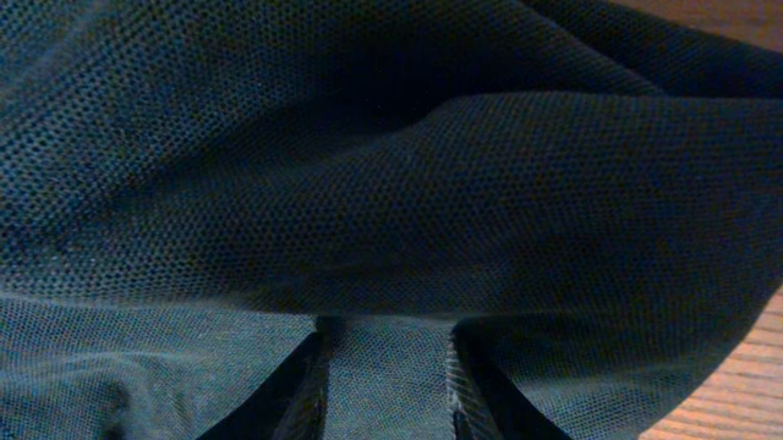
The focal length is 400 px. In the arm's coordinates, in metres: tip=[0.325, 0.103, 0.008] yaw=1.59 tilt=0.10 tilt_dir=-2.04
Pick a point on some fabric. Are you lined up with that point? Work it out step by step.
Fabric: pixel (338, 188)
Going straight down, the gripper lands at: (390, 341)
Gap right in the picture ≈ -0.007 m
Gap up in the picture ≈ 0.047 m
Picture right, in the arm's axes = (cos(yaw), sin(yaw)) = (cos(1.59), sin(1.59)) = (-0.019, 1.000)
Picture up, in the arm's axes = (-sin(yaw), cos(yaw)) = (-1.000, -0.019)
Move = gap right * picture right + gap up * picture up = -0.007 * (-0.019, 1.000) + 0.047 * (-1.000, -0.019) = (-0.047, -0.008) m
New position = tip + move = (0.325, 0.103) + (-0.047, -0.008) = (0.278, 0.095) m
Distance to move = sqrt((-0.047)^2 + (-0.008)^2) = 0.048 m
Lined up (within 0.02 m)? 0.048 >= 0.02, so no
